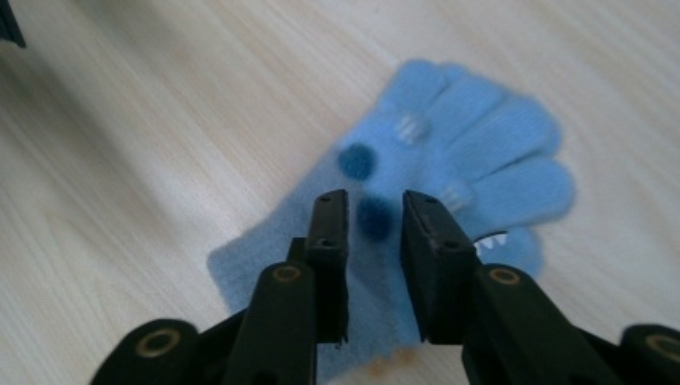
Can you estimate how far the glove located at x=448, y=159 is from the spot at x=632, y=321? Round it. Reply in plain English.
Measured in 3D, the distance from the spot at x=632, y=321 to the glove located at x=448, y=159 is 4 inches.
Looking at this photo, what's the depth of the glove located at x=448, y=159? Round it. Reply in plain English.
From the lens, the glove located at x=448, y=159 is about 5 inches away.
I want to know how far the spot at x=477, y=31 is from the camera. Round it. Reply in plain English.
The spot at x=477, y=31 is at a depth of 6 inches.
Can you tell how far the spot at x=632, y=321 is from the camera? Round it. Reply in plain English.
The depth of the spot at x=632, y=321 is 5 inches.
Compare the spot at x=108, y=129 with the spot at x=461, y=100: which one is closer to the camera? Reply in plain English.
In this photo, of the spot at x=108, y=129 and the spot at x=461, y=100, the one closer to the camera is the spot at x=461, y=100.
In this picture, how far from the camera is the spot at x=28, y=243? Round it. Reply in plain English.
The depth at the spot at x=28, y=243 is 6 inches.
